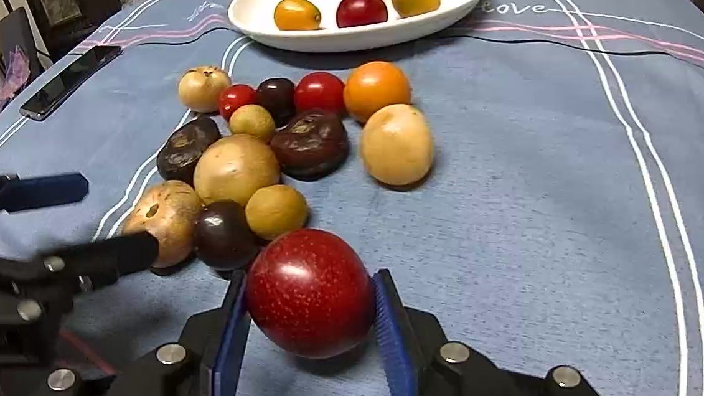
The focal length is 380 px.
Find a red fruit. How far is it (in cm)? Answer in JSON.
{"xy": [310, 293], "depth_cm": 9.8}
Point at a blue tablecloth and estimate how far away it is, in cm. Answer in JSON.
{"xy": [538, 213], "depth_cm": 15.2}
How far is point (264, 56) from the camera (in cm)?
30.9
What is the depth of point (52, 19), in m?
1.480
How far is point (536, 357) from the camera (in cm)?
11.0
